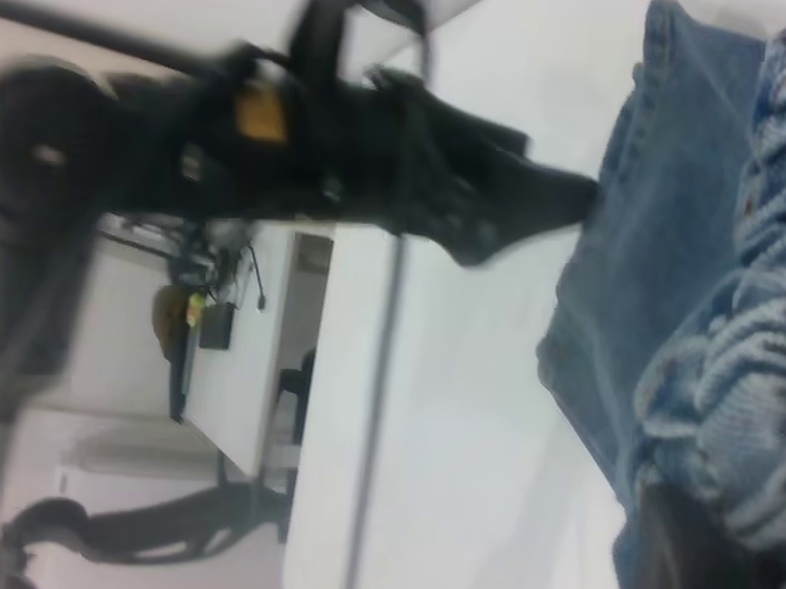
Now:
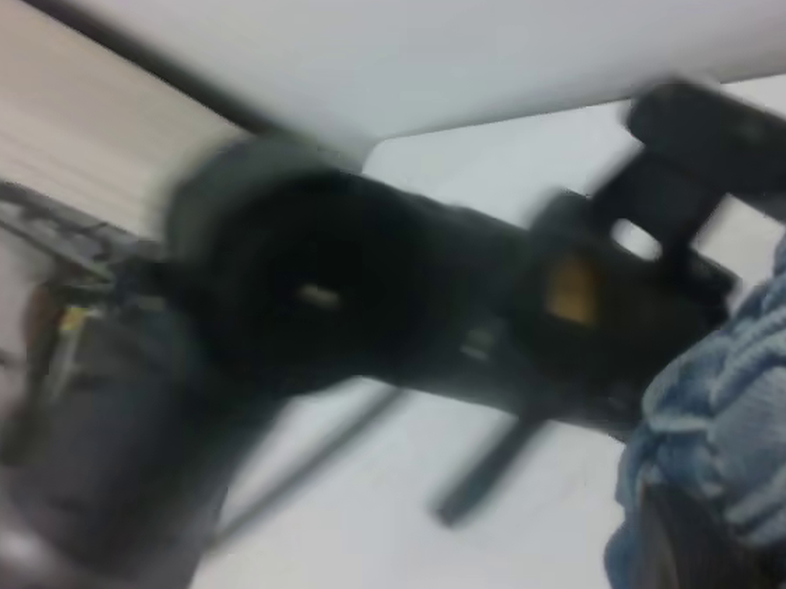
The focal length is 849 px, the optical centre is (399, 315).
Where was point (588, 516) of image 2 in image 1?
[528, 339]
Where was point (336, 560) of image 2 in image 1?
[379, 435]
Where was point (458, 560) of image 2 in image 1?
[452, 404]
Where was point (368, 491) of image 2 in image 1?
[394, 374]
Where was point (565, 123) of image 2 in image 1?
[491, 19]
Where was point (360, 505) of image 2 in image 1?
[389, 387]
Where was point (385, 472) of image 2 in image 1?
[402, 354]
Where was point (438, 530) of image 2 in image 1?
[439, 386]
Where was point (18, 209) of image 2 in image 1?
[121, 221]
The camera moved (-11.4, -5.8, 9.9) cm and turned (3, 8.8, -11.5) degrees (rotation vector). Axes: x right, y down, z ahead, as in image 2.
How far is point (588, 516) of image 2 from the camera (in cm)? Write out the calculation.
Same point in image 1: (528, 339)
Lens distortion: small
Without the rotation = (528, 339) rotated by (-3, -8.8, 11.5) degrees = (386, 395)
Shift in x = 386 - 588 = -202 px
Pixels from centre = 386 - 399 = -13 px
Depth = (focal length * move right - pixels from centre * move ahead) / shift = (849 * (-11.4) - (-13) * 9.9) / (-202) = (-9678.6 - (-128.7)) / (-202) = -9549.9 / (-202) = 47.3 cm
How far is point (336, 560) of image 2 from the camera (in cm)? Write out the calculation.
Same point in image 1: (379, 435)
Lens distortion: small
Without the rotation = (379, 435) rotated by (-3, -8.8, 11.5) degrees = (218, 463)
Shift in x = 218 - 336 = -118 px
Pixels from centre = 218 - 399 = -181 px
Depth = (focal length * move right - pixels from centre * move ahead) / shift = (849 * (-11.4) - (-181) * 9.9) / (-118) = (-9678.6 - (-1791.9)) / (-118) = -7886.7 / (-118) = 66.8 cm
